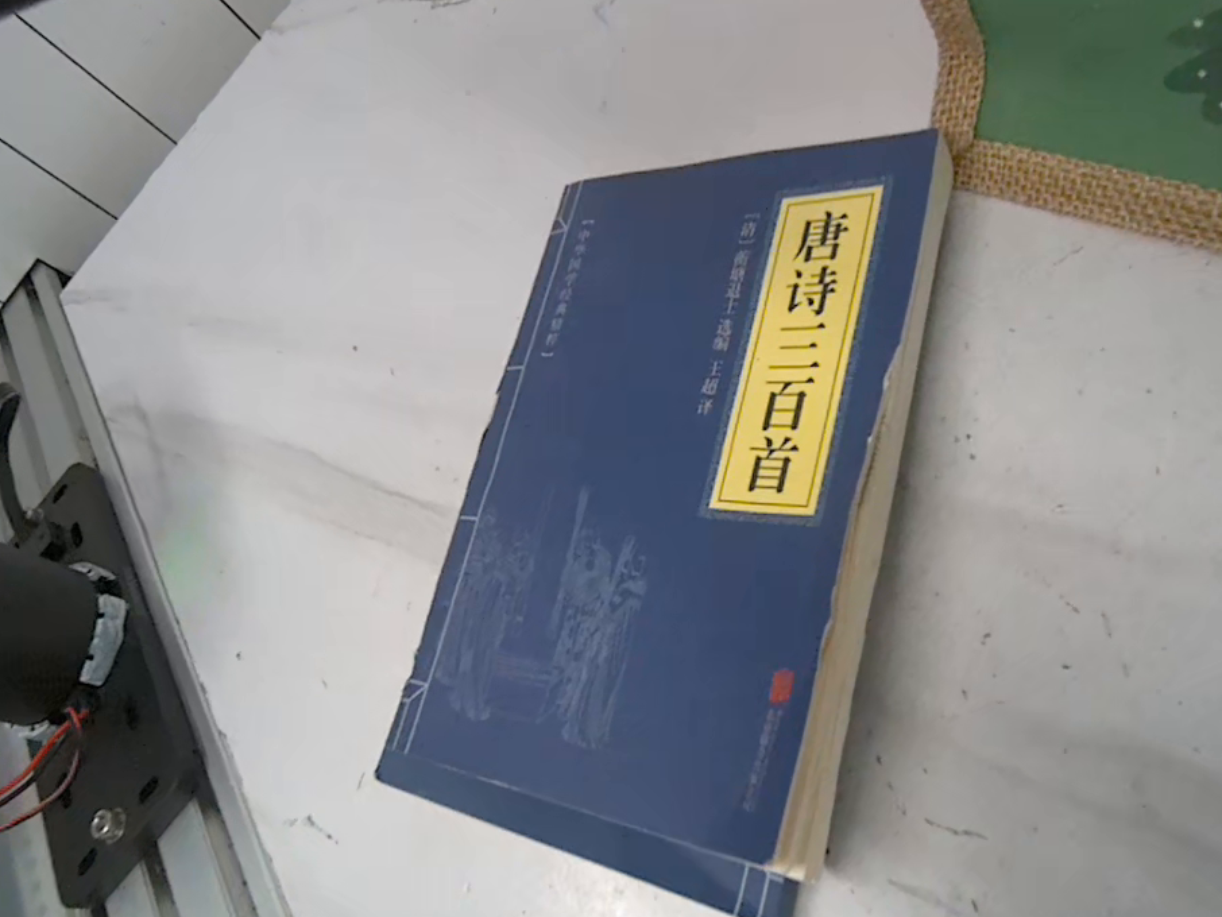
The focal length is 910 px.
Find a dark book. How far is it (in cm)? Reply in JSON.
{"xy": [648, 620], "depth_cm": 23.6}
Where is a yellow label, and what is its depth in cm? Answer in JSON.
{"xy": [792, 372], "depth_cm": 24.0}
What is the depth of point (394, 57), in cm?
44.8
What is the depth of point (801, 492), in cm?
22.5
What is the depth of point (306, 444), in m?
0.37
